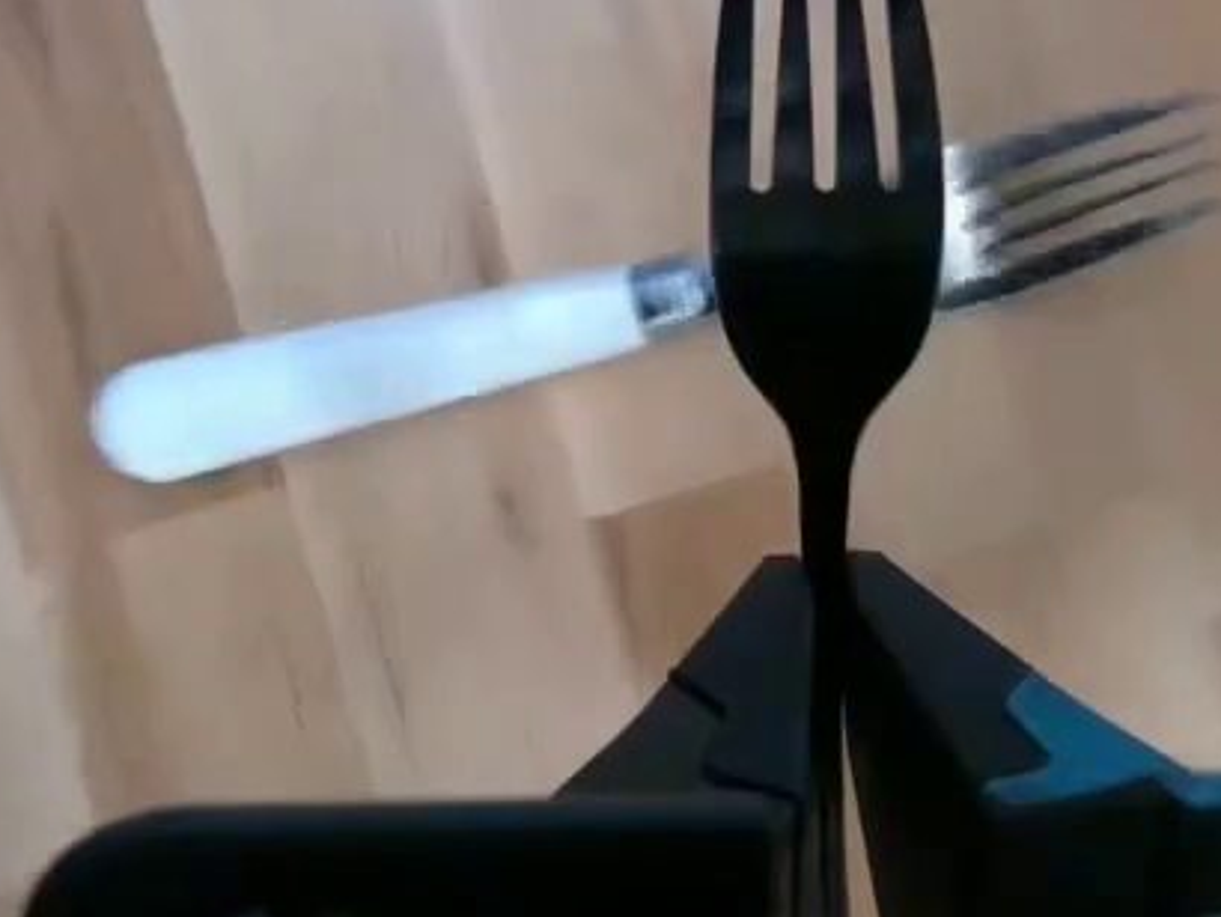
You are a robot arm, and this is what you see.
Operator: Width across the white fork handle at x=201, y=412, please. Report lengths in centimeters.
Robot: 1.7
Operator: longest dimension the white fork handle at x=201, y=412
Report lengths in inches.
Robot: 3.4
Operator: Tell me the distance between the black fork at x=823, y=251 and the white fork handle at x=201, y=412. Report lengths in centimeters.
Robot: 10.3
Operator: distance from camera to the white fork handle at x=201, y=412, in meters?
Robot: 0.146
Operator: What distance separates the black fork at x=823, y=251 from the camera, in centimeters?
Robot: 10.0
